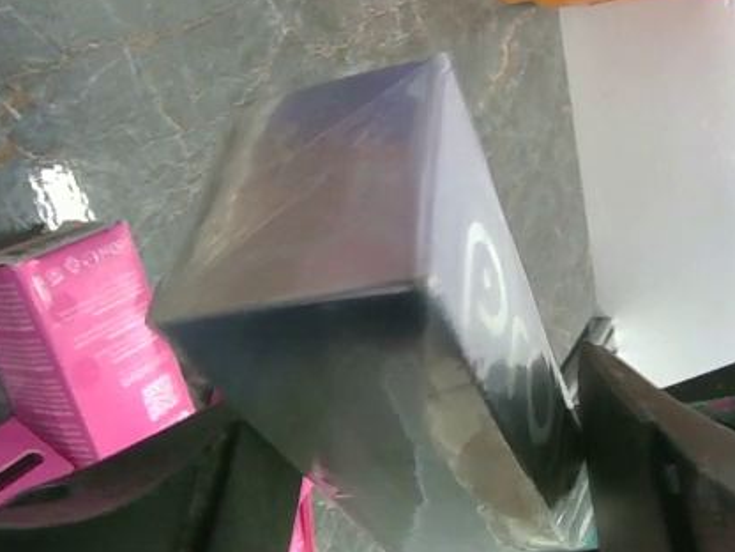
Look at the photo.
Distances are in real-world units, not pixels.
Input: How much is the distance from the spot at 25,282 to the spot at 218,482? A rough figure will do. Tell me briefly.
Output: Best guess: 5 inches.
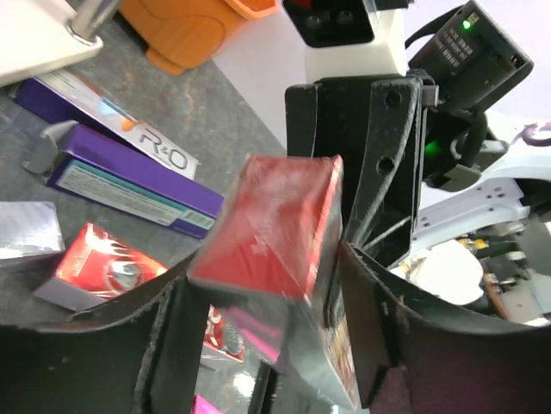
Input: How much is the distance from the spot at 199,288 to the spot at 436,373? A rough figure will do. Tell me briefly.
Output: Best guess: 3 inches.
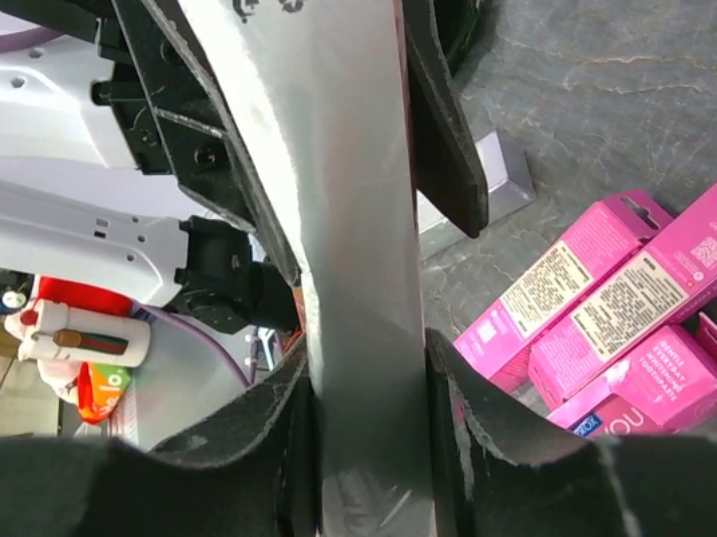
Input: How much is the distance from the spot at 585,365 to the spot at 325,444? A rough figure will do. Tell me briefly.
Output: Best guess: 8 inches.
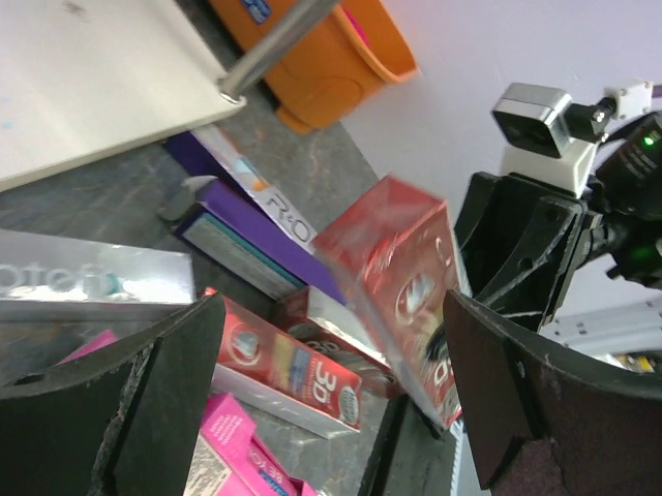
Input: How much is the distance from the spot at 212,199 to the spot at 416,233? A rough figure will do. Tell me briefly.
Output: Best guess: 9 inches.
